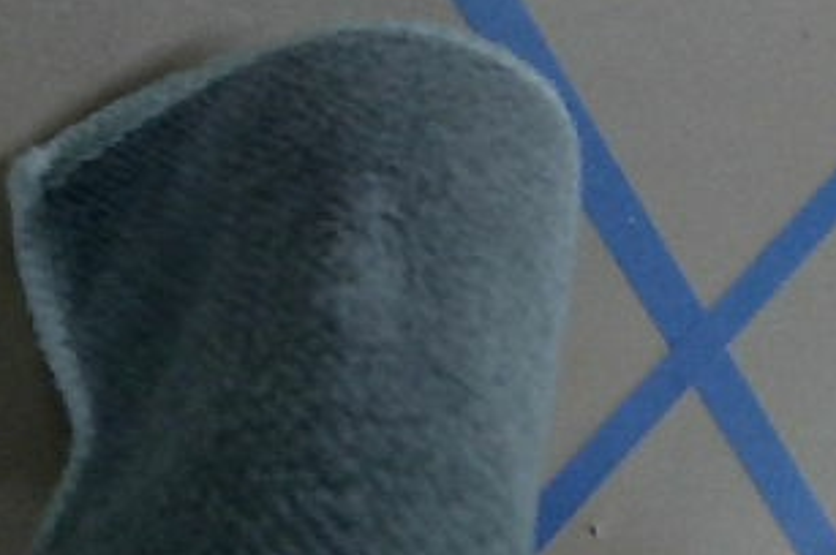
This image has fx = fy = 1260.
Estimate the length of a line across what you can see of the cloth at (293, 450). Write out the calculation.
True size ≈ 6.0 cm
Endpoints: (74, 436), (541, 467)
Size in pixels = sqrt((541 - 74)^2 + (467 - 436)^2) = 468 px
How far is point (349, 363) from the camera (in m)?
0.139
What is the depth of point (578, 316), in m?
0.224
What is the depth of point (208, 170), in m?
0.161
